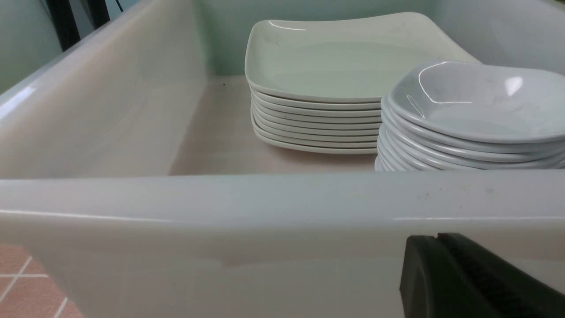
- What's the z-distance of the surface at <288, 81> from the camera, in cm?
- 45.7 cm.
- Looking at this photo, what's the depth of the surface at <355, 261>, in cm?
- 13.1 cm.
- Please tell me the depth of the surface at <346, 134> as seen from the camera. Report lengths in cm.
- 38.5 cm.
